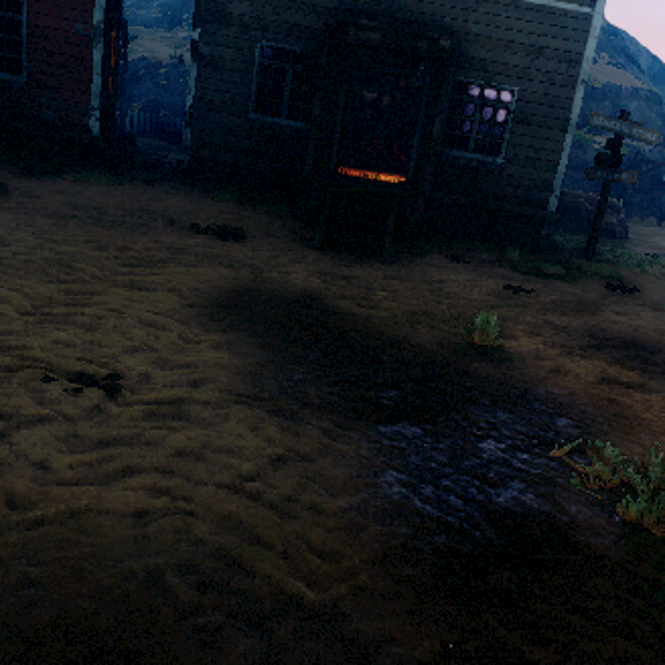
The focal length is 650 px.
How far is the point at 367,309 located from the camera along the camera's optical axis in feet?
24.9

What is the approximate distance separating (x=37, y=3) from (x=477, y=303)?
10.5m

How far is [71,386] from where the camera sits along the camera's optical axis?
14.3 ft

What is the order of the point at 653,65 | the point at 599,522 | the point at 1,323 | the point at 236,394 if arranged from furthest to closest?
the point at 653,65
the point at 1,323
the point at 236,394
the point at 599,522

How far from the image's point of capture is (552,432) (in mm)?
4826

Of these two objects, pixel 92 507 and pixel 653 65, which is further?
pixel 653 65

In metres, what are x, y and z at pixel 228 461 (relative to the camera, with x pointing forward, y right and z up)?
(3.72, -0.57, -0.73)

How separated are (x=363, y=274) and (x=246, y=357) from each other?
4254mm

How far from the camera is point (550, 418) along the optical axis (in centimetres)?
511

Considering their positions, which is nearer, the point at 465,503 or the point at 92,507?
the point at 92,507

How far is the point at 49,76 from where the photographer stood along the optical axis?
13.4m

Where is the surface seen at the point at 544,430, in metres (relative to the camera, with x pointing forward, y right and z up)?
(4.82, 1.63, -0.75)

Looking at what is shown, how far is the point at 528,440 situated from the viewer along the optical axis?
4.59 meters

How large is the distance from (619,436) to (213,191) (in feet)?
31.6

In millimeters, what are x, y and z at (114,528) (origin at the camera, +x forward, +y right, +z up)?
(3018, -967, -886)

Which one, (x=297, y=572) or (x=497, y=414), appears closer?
(x=297, y=572)

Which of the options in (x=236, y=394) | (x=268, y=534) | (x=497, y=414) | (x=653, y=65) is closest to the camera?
(x=268, y=534)

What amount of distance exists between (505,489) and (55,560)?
243cm

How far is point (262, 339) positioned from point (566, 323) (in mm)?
4515

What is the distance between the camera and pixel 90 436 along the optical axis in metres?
3.79

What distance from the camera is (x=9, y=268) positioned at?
275 inches

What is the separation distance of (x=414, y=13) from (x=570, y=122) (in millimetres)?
3891

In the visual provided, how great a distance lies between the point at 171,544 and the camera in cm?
296
